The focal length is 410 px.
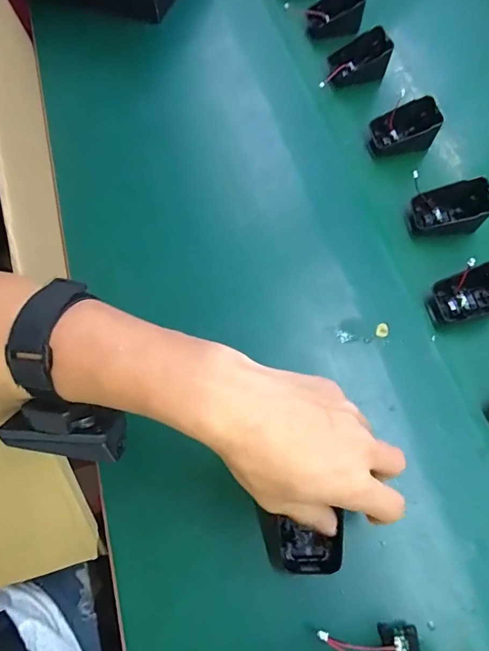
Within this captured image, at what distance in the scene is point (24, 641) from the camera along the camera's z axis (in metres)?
0.341

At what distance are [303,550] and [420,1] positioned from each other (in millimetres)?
1395

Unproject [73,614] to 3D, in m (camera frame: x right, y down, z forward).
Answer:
(-0.158, 0.267, 0.372)

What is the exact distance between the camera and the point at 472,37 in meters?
1.074

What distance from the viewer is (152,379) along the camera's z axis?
21.0 centimetres

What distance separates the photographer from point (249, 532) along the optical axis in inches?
12.07

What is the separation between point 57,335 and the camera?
22.7cm

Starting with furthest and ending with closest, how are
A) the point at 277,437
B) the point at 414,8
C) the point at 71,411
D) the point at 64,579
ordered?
1. the point at 414,8
2. the point at 64,579
3. the point at 71,411
4. the point at 277,437

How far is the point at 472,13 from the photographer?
1.056 m

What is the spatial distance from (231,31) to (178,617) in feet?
2.095

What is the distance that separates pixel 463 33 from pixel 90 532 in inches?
53.84

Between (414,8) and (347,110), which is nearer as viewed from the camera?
(347,110)

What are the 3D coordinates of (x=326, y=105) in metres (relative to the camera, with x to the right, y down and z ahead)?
(0.097, -0.260, 0.504)

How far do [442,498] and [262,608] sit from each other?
0.510 ft

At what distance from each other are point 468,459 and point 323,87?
1.410 ft

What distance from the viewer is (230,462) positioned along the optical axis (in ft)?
0.703

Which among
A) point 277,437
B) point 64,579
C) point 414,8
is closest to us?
point 277,437

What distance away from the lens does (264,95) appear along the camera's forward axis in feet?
1.670

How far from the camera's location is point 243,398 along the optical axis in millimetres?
210

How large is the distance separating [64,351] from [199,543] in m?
0.183

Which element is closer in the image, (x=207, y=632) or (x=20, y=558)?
(x=207, y=632)

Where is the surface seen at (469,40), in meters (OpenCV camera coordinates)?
(0.572, -0.723, 1.081)

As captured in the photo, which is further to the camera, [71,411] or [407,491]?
[407,491]
